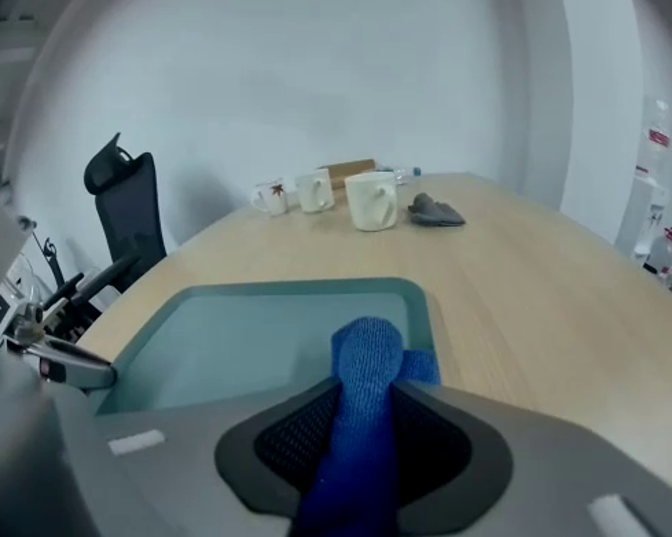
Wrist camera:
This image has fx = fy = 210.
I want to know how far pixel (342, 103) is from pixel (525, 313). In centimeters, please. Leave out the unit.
89.3
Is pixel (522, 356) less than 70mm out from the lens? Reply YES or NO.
NO.
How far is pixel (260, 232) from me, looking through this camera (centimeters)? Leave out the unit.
48.1
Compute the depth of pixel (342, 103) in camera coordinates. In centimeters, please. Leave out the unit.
69.2
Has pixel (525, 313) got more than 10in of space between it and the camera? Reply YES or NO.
NO.
